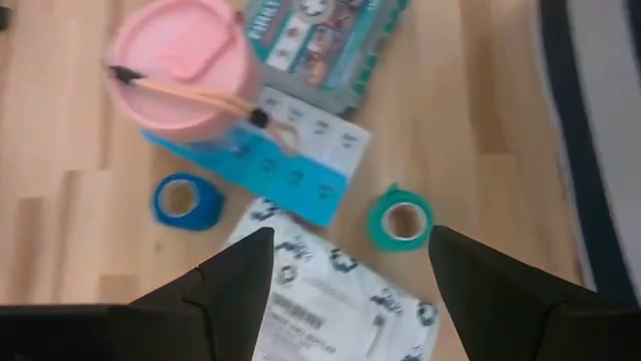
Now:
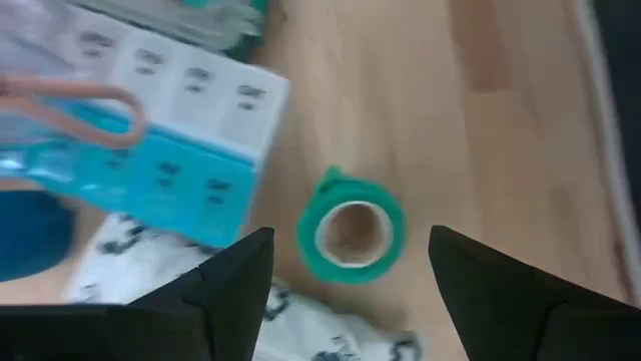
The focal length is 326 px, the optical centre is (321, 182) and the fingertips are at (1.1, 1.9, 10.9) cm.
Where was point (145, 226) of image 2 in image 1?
[276, 207]
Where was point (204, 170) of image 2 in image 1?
[318, 178]
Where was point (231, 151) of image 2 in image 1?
[334, 169]
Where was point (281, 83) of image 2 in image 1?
[366, 135]
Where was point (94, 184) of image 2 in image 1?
[253, 178]
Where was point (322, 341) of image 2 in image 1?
[376, 289]
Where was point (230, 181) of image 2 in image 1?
[332, 186]
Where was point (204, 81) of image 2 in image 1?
[325, 129]
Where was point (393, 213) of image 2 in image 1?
[428, 211]
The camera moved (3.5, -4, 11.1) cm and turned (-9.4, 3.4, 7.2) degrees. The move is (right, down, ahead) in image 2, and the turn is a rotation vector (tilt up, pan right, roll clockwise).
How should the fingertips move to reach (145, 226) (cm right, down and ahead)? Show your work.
In image 1: (276, 207)
Lens distortion: small
Corrected for the turn = (276, 207) rotated by (9.4, -3.4, -7.2) degrees = (256, 160)
Parallax in x = 256 - 145 = 111 px
Pixels from centre = 256 - 321 = -65 px
Depth = (focal length * move right - pixels from centre * move ahead) / parallax = (326 * 3.5 - (-65) * 11.1) / 111 = (1141 - (-721.5)) / 111 = 1862.5 / 111 = 16.8 cm
Right of the camera = (x - centre x) * depth / focal length = (145 - 321) * 16.8 / 326 = -9.1 cm
Down from the camera = (y - centre y) * depth / focal length = (226 - 182) * 16.8 / 326 = 2.3 cm
Offset = (right, down, depth) - fingertips = (-9.1, 2.3, 16.8) - (1.1, 1.9, 10.9) = (-10.2, 0.4, 5.9) cm
Between the fingers? no
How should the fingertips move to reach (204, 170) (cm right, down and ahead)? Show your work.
In image 1: (318, 178)
Lens distortion: small
Corrected for the turn = (318, 178) rotated by (9.4, -3.4, -7.2) degrees = (295, 126)
Parallax in x = 295 - 204 = 91 px
Pixels from centre = 295 - 321 = -26 px
Depth = (focal length * move right - pixels from centre * move ahead) / parallax = (326 * 3.5 - (-26) * 11.1) / 91 = (1141 - (-288.6)) / 91 = 1429.6 / 91 = 15.7 cm
Right of the camera = (x - centre x) * depth / focal length = (204 - 321) * 15.7 / 326 = -5.6 cm
Down from the camera = (y - centre y) * depth / focal length = (170 - 182) * 15.7 / 326 = -0.6 cm
Offset = (right, down, depth) - fingertips = (-5.6, -0.6, 15.7) - (1.1, 1.9, 10.9) = (-6.7, -2.5, 4.8) cm
Between the fingers? no
